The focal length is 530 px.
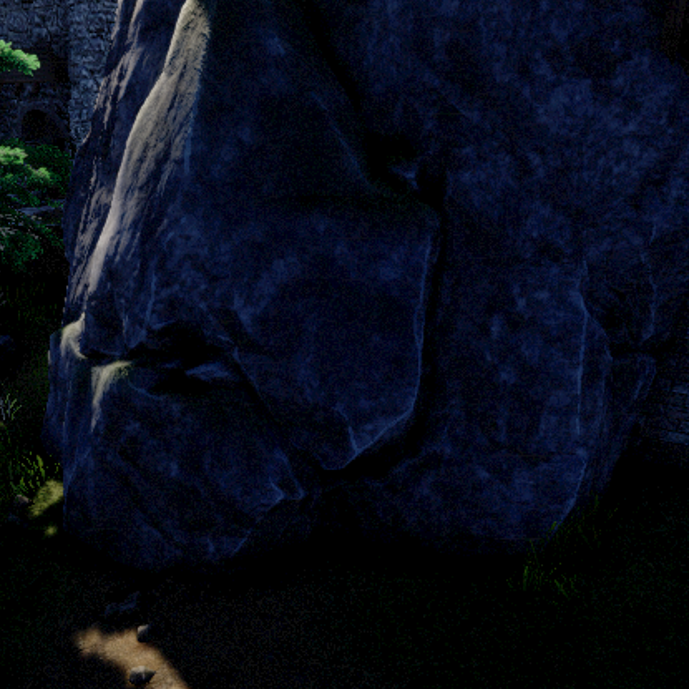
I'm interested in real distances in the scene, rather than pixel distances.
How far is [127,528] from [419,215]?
4785 mm

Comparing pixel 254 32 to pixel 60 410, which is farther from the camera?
pixel 60 410

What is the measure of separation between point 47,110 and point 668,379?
2740 cm

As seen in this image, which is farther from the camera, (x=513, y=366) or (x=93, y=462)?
(x=93, y=462)

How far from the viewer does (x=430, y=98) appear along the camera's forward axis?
19.1 feet

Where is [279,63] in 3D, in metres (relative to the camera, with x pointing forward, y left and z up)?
(5.71, 0.66, 2.95)

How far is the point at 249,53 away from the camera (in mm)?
5687

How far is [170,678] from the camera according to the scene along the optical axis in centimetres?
478

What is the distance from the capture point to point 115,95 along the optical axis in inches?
318

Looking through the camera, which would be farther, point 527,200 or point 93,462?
point 93,462

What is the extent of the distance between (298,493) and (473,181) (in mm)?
3822

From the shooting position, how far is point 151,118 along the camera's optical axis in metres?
6.18

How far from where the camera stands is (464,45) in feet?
18.5

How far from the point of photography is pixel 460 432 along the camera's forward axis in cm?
575

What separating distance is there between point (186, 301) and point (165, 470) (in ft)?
5.93

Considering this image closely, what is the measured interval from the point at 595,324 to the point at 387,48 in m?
3.82

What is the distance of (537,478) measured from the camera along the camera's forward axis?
5.71 m

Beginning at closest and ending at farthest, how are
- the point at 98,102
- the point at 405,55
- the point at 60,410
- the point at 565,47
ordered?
the point at 565,47, the point at 405,55, the point at 60,410, the point at 98,102

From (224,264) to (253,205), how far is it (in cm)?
68

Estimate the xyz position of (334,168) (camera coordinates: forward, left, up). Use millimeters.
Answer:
(5616, 88, 1840)

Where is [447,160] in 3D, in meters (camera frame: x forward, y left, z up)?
(5.77, -1.14, 2.01)

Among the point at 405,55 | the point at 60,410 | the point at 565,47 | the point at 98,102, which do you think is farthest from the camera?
the point at 98,102

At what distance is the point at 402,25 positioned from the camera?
5917 millimetres
